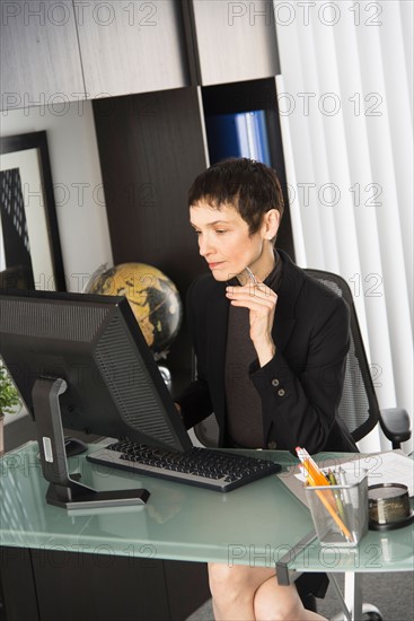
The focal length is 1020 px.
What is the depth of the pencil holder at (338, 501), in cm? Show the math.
Endpoints: (350, 476), (350, 547)
Actual size: about 12.5 cm
Apparent size = 547 - 476 = 71 px
Distance = focal length * actual size / apparent size = 1020 * 12.5 / 71 = 179.6 cm
